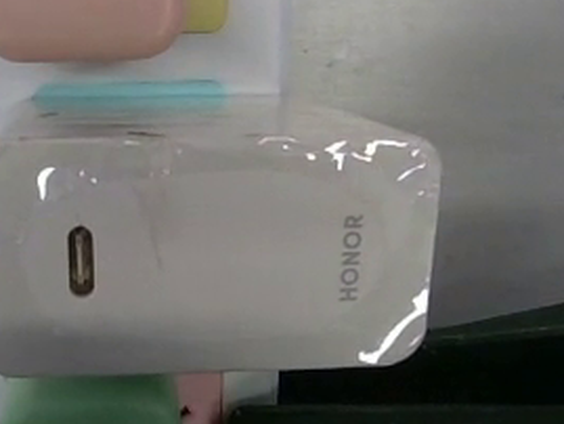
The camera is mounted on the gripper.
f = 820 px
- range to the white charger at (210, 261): 10.4 centimetres.
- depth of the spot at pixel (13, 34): 10.8 centimetres.
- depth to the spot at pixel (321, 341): 11.0 centimetres.
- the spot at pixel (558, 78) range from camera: 19.1 centimetres.
